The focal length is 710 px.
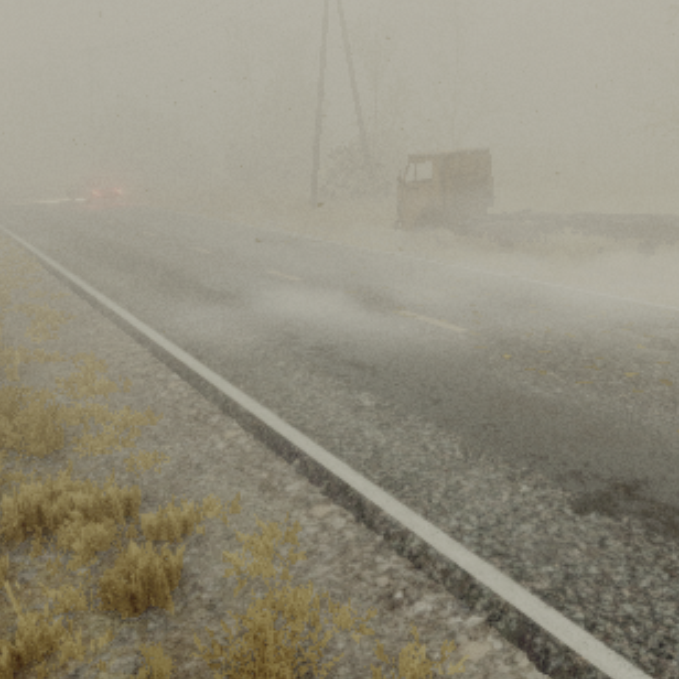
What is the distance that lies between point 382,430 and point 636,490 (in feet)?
8.07

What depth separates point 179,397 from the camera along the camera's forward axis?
939cm

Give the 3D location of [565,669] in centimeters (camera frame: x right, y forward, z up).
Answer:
(132, 467, -190)

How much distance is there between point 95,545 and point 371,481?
2438 millimetres

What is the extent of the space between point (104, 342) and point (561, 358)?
290 inches

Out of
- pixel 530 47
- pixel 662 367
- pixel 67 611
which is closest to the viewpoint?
pixel 67 611

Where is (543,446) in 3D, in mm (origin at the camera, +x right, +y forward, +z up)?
(1912, 7085, -948)

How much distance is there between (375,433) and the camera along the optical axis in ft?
25.1

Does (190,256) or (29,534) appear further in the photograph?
(190,256)

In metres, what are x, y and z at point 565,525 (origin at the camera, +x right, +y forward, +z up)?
(1.72, 5.87, -1.37)

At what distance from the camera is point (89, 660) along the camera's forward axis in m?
4.94

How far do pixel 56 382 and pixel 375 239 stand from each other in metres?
12.7

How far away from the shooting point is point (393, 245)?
19.2 meters

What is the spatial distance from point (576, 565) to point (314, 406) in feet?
12.1

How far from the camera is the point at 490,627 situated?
508 cm

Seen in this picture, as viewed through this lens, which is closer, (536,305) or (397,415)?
(397,415)

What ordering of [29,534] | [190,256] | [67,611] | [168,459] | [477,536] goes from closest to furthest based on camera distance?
[67,611], [477,536], [29,534], [168,459], [190,256]

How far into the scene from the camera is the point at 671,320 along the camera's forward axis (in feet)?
35.9

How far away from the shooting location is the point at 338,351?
33.3ft

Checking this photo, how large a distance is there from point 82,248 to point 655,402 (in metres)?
18.1

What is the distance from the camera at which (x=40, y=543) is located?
248 inches
